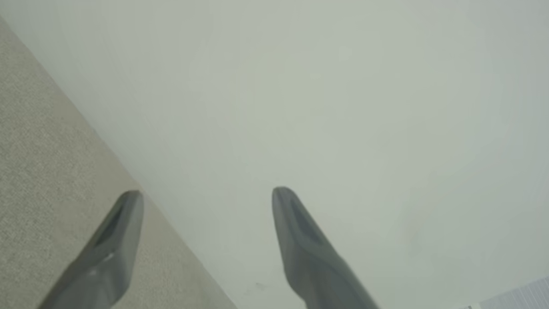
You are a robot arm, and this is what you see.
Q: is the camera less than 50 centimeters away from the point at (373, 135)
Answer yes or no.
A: No
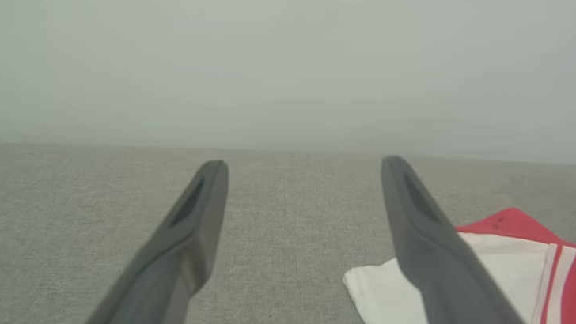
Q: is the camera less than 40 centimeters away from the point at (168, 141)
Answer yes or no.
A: No
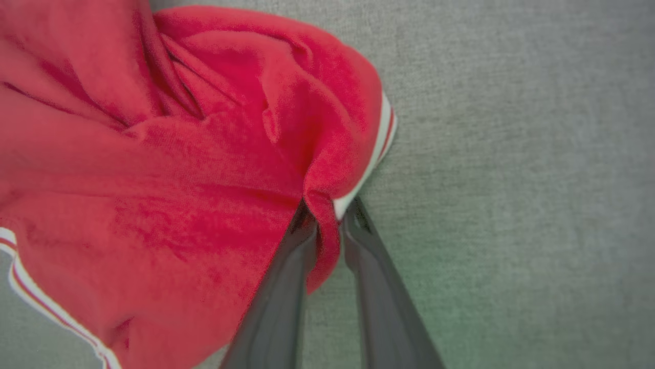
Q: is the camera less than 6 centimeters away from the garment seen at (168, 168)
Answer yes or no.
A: No
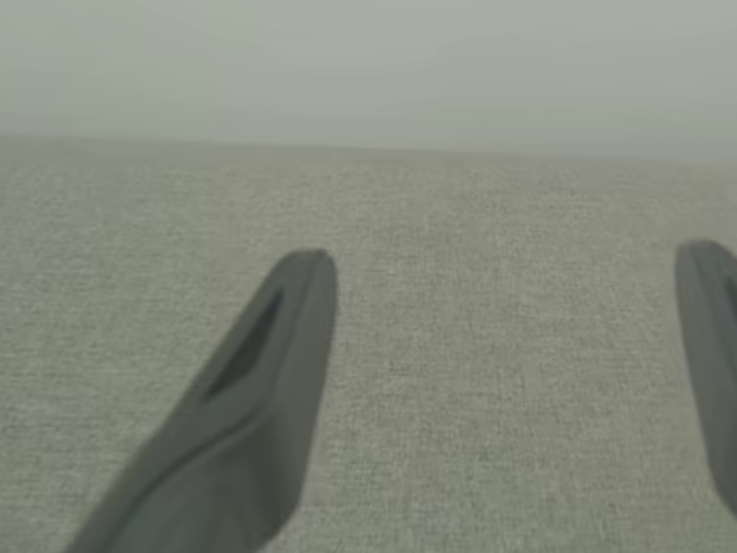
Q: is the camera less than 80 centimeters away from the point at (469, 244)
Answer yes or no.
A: Yes
